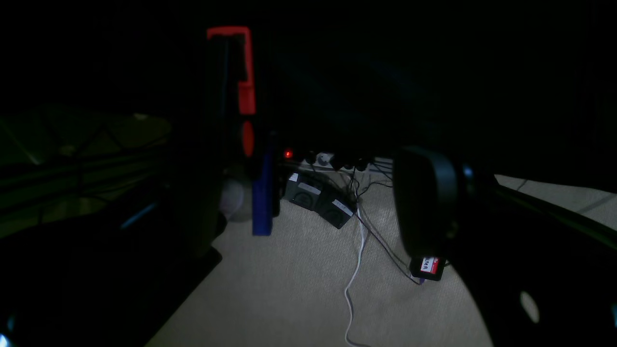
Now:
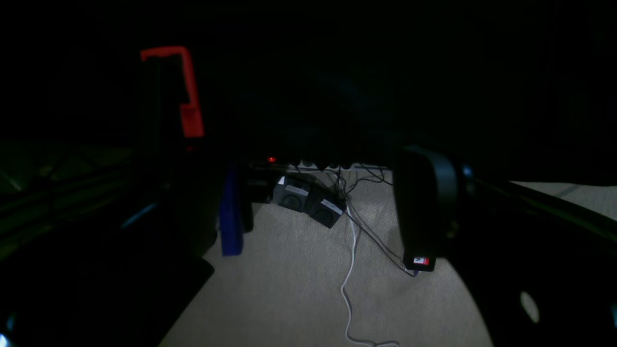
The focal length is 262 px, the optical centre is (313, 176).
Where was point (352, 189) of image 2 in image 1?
[364, 191]
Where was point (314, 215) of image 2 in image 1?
[324, 214]
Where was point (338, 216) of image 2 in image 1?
[348, 217]
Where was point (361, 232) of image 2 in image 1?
[370, 236]
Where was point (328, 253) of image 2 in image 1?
[335, 254]
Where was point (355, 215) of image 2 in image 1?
[364, 218]
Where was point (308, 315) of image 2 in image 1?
[309, 315]
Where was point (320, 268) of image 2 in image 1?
[325, 268]
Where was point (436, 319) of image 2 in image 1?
[438, 330]
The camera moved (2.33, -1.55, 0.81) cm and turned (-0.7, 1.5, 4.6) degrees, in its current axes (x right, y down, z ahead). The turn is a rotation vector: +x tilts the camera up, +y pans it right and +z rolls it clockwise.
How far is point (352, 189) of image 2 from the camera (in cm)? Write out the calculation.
Same point in image 1: (364, 191)
Lens distortion: small
Corrected for the turn = (364, 191) rotated by (0.7, -1.5, -4.6) degrees = (358, 184)
Disparity in x = 358 - 352 = 6 px, too small to triangulate
Estimated depth ≈ 97.6 cm
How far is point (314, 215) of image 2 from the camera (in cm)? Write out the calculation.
Same point in image 1: (324, 214)
Lens distortion: small
Corrected for the turn = (324, 214) rotated by (0.7, -1.5, -4.6) degrees = (320, 210)
Disparity in x = 320 - 314 = 6 px, too small to triangulate
Estimated depth ≈ 96.2 cm
